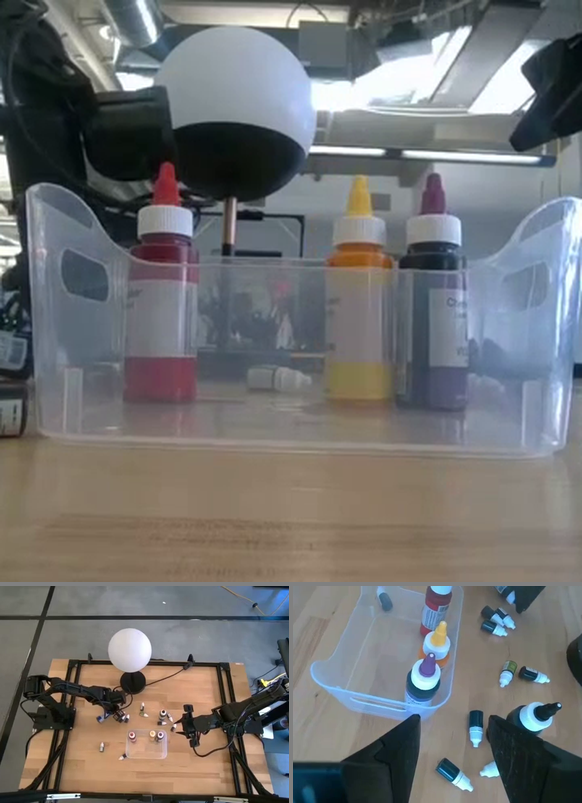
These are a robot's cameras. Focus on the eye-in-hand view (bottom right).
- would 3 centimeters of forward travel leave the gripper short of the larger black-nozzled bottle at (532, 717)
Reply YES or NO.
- YES
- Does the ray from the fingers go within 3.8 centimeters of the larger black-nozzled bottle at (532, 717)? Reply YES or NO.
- NO
